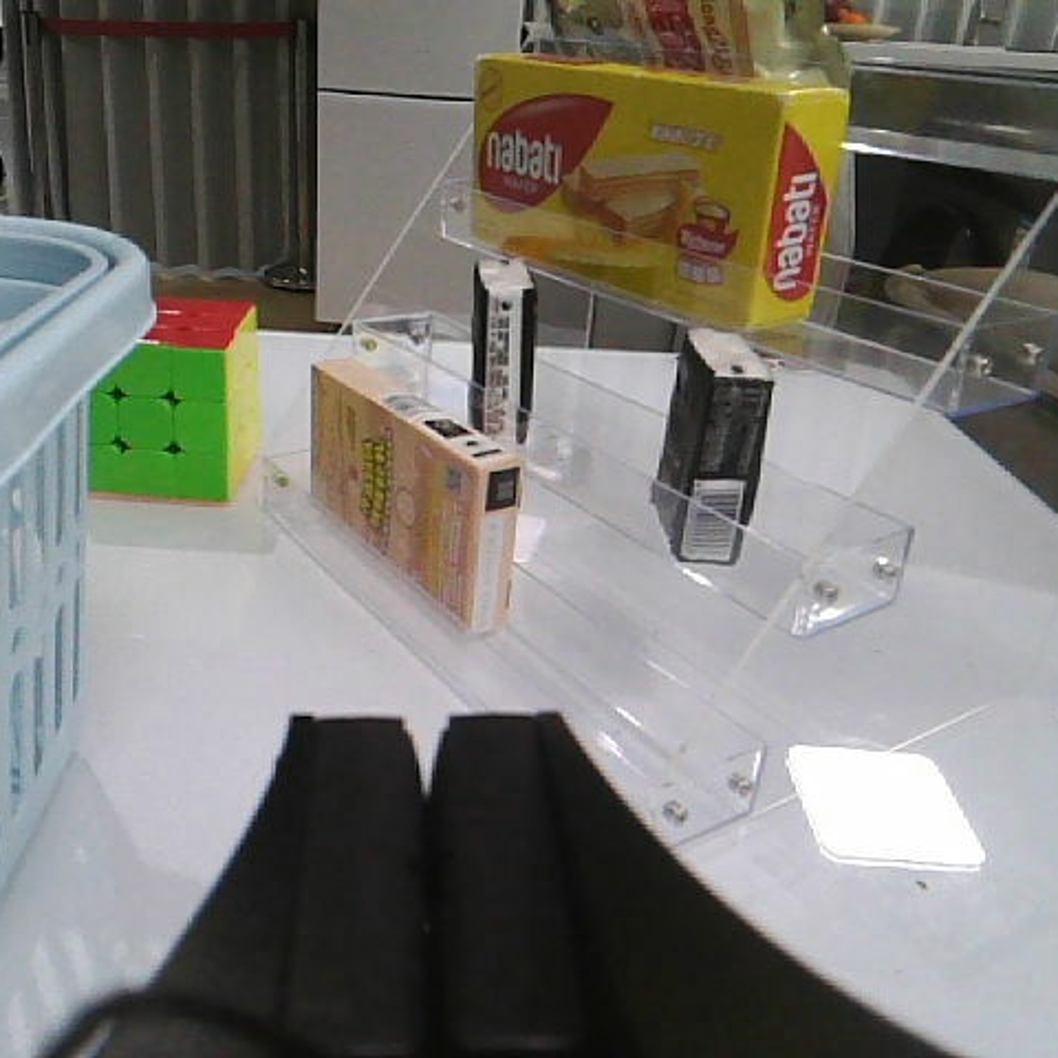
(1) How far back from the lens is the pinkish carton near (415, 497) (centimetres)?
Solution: around 49.8 centimetres
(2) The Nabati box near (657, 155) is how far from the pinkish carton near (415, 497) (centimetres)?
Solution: around 17.9 centimetres
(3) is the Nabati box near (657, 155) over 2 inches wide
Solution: yes
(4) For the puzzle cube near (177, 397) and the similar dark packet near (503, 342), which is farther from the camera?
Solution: the puzzle cube
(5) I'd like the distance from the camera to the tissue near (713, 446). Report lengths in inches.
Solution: around 15.1 inches
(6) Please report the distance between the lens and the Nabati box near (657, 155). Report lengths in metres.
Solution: around 0.453 metres
